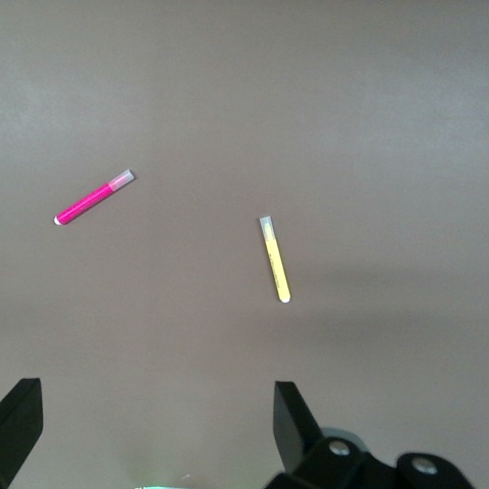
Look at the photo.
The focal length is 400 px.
If the magenta pink pen @ x=125, y=177's image x-coordinate (increasing rightward) were mistakenly reported using the yellow pen @ x=265, y=221's, would the value be too large or too small?
=> Too large.
Looking at this photo, which side of the magenta pink pen @ x=125, y=177 holds the yellow pen @ x=265, y=221, left or right?
=> Right.
